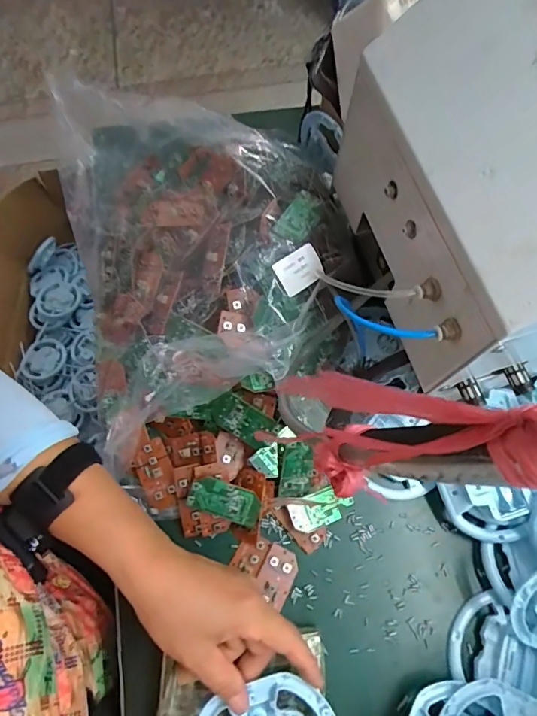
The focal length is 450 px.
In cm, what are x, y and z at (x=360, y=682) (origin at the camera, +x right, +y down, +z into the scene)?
(7.3, 25.7, 35.7)

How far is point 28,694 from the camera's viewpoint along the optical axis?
24.1 cm

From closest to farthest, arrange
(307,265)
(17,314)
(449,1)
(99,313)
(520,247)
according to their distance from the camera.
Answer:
(520,247) → (449,1) → (307,265) → (99,313) → (17,314)

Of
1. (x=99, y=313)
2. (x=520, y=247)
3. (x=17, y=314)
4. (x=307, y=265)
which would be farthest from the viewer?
(x=17, y=314)

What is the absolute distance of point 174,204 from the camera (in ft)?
1.41

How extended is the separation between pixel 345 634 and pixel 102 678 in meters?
0.21

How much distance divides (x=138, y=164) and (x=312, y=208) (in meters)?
0.19

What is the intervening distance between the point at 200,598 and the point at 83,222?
1.160 ft

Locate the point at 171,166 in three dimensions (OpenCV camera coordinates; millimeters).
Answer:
(-100, -197, 465)

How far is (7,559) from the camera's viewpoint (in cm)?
27.2

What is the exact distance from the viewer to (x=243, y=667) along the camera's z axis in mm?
322

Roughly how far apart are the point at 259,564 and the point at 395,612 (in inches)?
4.72

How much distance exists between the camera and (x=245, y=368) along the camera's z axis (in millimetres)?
343

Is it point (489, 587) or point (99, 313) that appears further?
point (99, 313)

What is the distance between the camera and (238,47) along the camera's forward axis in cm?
166.6

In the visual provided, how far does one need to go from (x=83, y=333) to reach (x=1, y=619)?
87.8 centimetres

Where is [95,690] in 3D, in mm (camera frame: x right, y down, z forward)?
(-144, 277, 376)

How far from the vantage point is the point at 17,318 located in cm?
106.7

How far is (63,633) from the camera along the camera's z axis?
342 millimetres

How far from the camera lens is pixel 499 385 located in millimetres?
426

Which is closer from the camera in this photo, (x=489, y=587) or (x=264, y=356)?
(x=264, y=356)

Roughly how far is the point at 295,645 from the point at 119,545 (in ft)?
0.45

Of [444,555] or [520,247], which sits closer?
[520,247]
